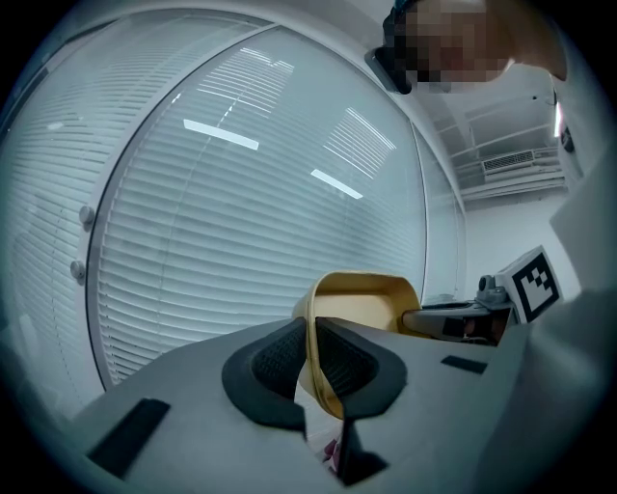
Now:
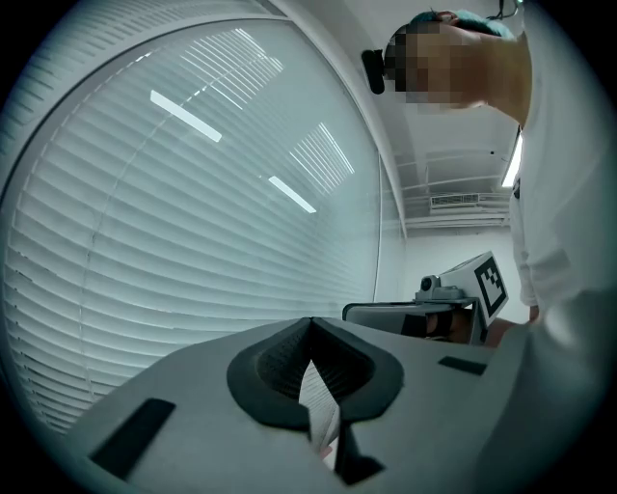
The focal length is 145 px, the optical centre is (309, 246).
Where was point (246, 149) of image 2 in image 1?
[279, 148]
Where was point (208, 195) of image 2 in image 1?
[259, 186]
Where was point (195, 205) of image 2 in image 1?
[250, 193]
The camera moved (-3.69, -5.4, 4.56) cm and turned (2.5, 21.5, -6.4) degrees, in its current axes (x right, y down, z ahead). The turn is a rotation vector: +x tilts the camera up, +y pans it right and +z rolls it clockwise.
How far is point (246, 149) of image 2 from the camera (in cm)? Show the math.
Match in image 1: (279, 148)
Lens distortion: too large to triangulate
Depth by eye ≈ 21.9 cm
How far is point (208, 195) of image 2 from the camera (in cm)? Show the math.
Match in image 1: (259, 186)
Lens distortion: too large to triangulate
Depth by eye ≈ 17.9 cm
